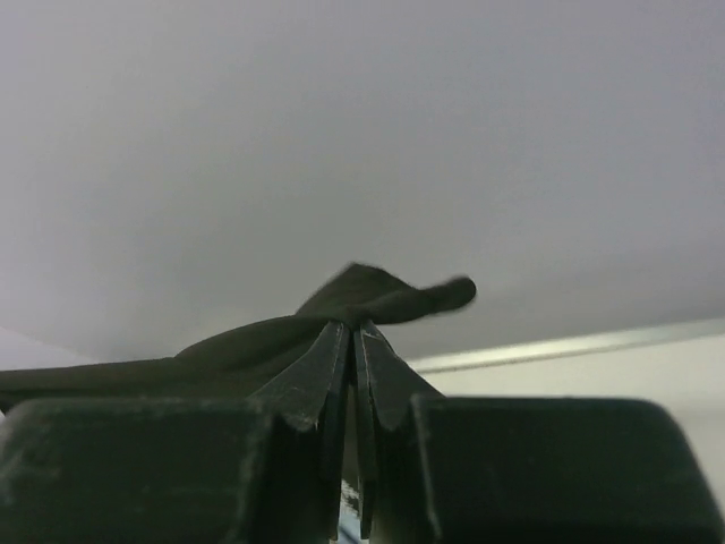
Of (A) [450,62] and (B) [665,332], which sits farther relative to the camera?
(B) [665,332]

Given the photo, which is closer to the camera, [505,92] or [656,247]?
[505,92]

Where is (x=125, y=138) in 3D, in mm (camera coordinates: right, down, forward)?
(-203, -114, 382)

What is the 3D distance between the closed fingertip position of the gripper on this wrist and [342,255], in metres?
0.330

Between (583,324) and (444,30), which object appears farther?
(583,324)

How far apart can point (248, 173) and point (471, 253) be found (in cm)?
22.6

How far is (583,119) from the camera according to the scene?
0.301 meters

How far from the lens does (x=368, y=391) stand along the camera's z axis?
0.280 ft

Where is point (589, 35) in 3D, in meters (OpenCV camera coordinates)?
(0.132, -0.135, 0.254)

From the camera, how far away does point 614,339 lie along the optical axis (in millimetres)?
530

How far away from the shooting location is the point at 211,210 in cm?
44.5

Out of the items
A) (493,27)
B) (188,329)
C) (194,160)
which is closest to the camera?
(493,27)

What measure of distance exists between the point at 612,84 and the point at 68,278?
27.07 inches

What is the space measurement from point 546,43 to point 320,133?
0.165 metres

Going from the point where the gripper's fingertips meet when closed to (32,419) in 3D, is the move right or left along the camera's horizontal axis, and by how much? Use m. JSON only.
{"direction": "left", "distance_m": 0.021}

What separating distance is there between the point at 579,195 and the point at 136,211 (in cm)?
42.7

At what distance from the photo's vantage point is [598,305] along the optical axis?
1.610ft

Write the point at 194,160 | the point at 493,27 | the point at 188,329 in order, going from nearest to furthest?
the point at 493,27 → the point at 194,160 → the point at 188,329

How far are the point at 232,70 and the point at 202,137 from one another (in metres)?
0.076

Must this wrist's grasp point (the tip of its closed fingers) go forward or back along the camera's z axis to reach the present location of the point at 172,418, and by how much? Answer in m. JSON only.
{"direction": "back", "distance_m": 0.117}

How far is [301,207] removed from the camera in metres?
0.420

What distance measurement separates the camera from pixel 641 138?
0.307m

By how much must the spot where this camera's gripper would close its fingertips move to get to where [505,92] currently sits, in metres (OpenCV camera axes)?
(0.098, -0.135, 0.141)

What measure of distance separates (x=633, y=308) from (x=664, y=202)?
0.573ft

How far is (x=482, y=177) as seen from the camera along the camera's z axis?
358 millimetres

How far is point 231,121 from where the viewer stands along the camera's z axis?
1.136ft

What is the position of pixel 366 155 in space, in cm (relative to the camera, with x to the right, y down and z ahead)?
(0.5, -9.1, 35.6)
